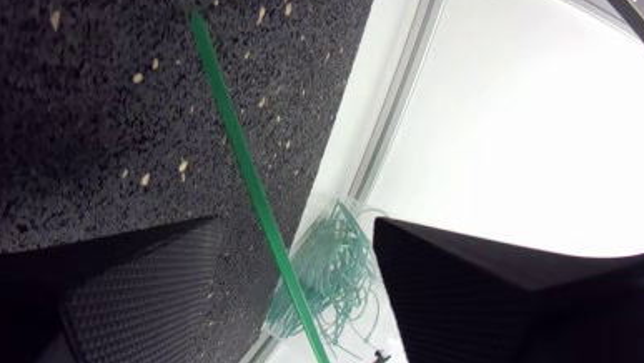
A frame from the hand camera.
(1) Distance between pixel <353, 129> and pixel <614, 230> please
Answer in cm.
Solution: About 63.2 cm.
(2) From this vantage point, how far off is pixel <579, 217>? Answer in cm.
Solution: About 65.6 cm.
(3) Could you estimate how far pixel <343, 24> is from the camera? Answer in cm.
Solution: About 24.0 cm.
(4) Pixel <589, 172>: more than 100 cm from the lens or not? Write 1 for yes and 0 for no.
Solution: 0
